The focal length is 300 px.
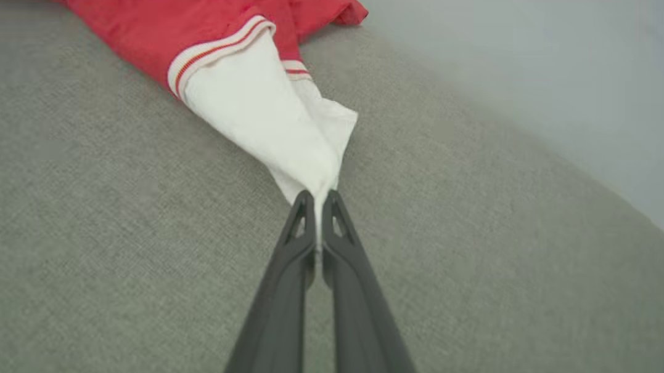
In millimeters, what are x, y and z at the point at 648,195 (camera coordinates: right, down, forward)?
(455, 13, 437)

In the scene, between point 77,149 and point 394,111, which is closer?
point 77,149

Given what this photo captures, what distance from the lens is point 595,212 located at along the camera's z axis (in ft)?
0.89

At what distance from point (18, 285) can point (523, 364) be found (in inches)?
10.91

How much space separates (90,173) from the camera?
0.16 metres

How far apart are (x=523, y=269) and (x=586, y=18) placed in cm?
31.9

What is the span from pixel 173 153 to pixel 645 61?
49.4 cm

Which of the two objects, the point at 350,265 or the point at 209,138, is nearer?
the point at 350,265

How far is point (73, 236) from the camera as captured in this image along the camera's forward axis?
5.63 inches

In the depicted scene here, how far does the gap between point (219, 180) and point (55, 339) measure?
0.11m

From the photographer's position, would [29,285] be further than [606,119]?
No

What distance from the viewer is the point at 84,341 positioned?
129 mm

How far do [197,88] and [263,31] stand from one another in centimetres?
4.8

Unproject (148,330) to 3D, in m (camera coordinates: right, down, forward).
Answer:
(-0.087, 0.069, 0.137)

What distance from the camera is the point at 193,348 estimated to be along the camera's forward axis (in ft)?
0.46

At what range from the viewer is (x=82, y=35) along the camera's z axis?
0.635 feet

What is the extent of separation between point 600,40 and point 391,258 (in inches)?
15.02

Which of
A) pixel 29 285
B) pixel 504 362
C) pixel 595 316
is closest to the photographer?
pixel 29 285

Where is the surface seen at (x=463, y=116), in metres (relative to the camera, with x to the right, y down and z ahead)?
(0.118, -0.063, 0.276)

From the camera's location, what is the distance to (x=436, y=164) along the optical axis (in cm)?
23.3

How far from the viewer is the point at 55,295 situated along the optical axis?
13.2cm

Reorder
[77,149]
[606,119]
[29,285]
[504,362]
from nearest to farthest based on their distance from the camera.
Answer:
[29,285], [77,149], [504,362], [606,119]

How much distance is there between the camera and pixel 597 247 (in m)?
0.25
